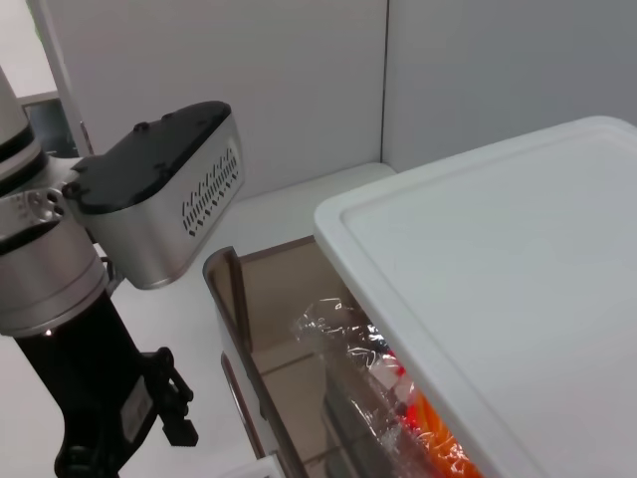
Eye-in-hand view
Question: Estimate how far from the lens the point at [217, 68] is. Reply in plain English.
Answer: Close to 30.3 inches.

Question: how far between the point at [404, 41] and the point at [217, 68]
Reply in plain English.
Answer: Looks like 10.5 inches.

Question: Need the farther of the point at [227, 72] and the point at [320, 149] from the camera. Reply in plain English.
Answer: It's the point at [320, 149].

